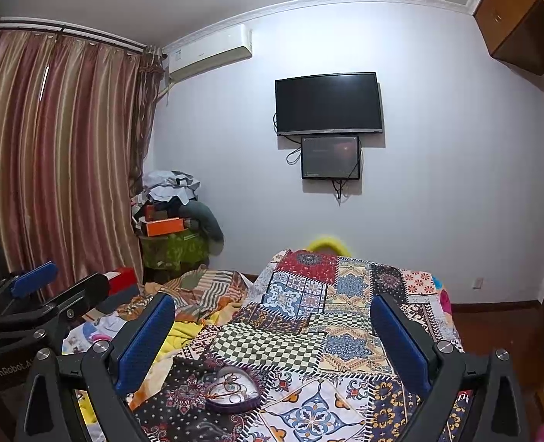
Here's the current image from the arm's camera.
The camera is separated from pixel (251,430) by 1 foot.
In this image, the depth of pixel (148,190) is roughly 6 feet.
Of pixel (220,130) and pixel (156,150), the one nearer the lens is pixel (220,130).
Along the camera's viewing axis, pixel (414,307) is 2 feet out.
